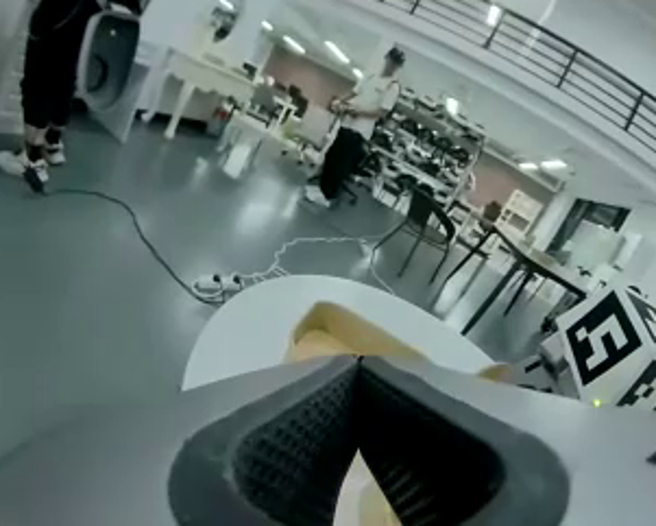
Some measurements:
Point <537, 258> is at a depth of 1.9 metres.
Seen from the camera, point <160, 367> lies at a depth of 1.0 metres.
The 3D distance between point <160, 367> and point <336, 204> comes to 2.8 metres.
